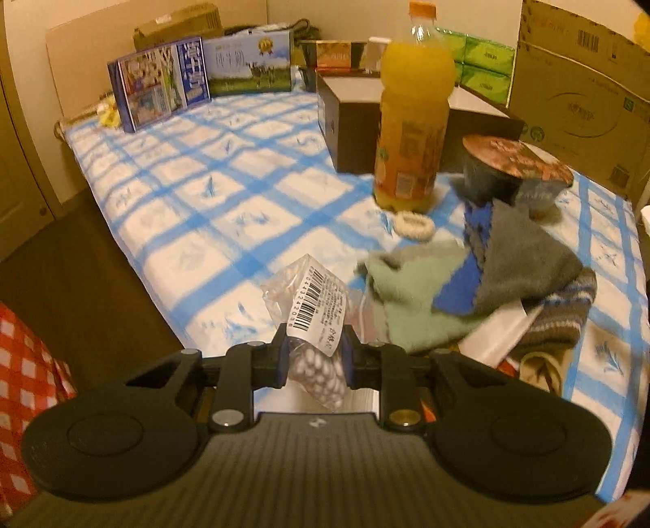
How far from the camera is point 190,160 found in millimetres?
514

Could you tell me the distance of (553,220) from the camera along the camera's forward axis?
1.277 feet

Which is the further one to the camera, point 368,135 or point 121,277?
point 121,277

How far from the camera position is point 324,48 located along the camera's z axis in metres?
0.737

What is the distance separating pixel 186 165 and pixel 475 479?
57.3 centimetres

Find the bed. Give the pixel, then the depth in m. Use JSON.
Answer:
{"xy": [228, 195], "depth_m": 0.422}

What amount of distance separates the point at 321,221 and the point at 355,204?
0.200 ft

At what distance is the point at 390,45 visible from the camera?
0.888ft

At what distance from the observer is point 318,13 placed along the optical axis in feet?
4.237

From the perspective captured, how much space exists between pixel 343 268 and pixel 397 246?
7.5cm

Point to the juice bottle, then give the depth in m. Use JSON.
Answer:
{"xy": [414, 122], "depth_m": 0.306}

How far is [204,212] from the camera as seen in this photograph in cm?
39.4

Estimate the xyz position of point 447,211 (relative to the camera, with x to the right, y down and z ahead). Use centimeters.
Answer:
(18.6, -6.5, 40.1)

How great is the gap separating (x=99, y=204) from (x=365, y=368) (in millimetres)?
582

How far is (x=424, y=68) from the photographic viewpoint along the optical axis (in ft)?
0.864

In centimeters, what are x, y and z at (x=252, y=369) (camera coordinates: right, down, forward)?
(-2.0, 3.5, 8.8)

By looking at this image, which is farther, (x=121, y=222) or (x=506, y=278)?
(x=121, y=222)

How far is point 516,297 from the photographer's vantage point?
23.4 centimetres

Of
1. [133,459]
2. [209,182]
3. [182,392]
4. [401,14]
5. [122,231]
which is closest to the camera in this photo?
[133,459]
